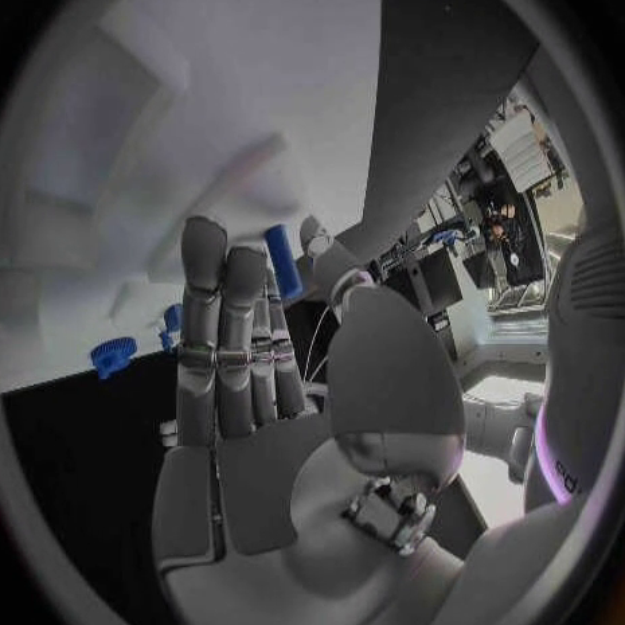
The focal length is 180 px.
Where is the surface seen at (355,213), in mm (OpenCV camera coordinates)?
(47, -86, 182)

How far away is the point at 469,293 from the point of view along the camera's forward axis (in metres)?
2.457

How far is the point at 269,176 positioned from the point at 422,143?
0.416ft

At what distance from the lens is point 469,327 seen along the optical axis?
2549 millimetres

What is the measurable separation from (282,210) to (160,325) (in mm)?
191

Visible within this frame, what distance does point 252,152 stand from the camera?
0.066 meters

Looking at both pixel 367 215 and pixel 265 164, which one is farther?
pixel 367 215

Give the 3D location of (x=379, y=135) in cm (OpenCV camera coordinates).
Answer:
(4.3, -9.0, 9.0)

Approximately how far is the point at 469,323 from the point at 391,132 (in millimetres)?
3714

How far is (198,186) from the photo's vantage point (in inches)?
2.56

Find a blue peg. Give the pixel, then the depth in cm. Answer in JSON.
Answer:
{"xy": [282, 262], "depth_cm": 11.7}

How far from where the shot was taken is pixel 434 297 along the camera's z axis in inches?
38.67

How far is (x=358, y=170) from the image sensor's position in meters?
0.113

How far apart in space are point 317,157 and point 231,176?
0.048 meters

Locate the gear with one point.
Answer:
(112, 355)

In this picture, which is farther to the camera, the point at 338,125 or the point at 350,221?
the point at 350,221

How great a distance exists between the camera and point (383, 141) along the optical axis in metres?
0.096

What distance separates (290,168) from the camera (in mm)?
86

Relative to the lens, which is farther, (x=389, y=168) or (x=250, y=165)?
(x=389, y=168)
